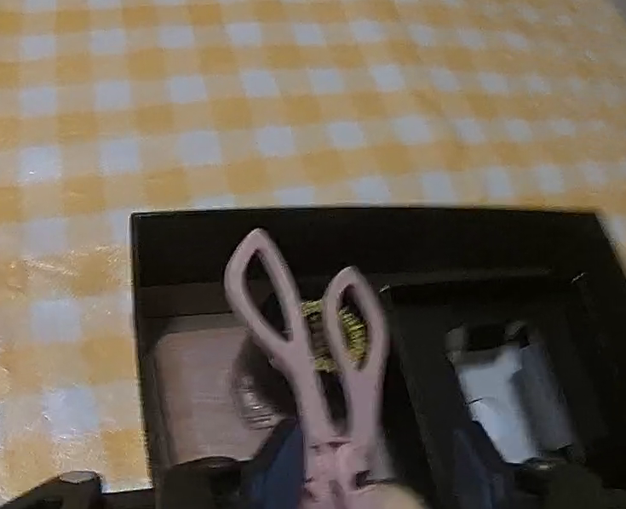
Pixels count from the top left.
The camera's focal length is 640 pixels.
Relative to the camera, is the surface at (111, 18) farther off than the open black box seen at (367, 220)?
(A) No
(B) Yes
(B)

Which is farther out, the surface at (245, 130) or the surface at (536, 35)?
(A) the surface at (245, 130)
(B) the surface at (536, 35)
(B)

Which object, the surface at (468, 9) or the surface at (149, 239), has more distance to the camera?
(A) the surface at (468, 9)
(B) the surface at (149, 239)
(A)

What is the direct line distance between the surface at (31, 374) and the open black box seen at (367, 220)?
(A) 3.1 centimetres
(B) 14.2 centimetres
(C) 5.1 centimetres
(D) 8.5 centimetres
(B)

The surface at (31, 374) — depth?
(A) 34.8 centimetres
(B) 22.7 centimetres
(B)

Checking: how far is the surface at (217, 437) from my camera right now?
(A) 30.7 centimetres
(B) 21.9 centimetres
(B)

